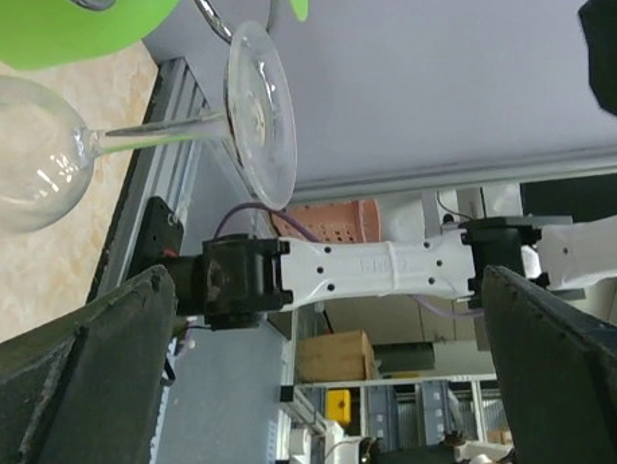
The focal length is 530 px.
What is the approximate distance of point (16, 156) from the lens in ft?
0.667

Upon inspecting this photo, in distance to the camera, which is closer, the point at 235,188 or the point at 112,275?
the point at 112,275

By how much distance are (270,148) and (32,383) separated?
13.4 cm

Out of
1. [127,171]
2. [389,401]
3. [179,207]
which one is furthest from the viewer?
[389,401]

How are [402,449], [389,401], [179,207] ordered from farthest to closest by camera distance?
[389,401], [402,449], [179,207]

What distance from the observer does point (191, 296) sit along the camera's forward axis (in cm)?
51.0

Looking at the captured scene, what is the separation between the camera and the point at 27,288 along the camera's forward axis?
397 mm

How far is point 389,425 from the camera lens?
345.7 centimetres

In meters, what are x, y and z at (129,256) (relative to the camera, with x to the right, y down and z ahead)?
(-0.174, 0.023, 0.519)

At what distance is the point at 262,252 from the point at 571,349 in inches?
16.11

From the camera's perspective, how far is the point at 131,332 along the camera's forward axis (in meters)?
0.118

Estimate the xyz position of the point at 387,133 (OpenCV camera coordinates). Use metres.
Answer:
(0.120, -0.148, 0.784)

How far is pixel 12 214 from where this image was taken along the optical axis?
0.715 feet

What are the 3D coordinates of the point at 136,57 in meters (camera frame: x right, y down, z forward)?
(-0.190, -0.194, 0.578)

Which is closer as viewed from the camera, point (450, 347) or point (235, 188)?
point (235, 188)

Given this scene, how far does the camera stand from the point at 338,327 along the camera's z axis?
492.8 cm

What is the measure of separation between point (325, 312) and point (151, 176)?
4.393m

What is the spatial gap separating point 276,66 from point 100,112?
355mm

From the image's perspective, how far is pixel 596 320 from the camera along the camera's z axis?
100 mm

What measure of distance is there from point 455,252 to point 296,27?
1.099ft

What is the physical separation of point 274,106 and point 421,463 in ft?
3.589

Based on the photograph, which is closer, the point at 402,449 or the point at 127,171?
the point at 127,171

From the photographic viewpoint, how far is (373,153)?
2.707 feet
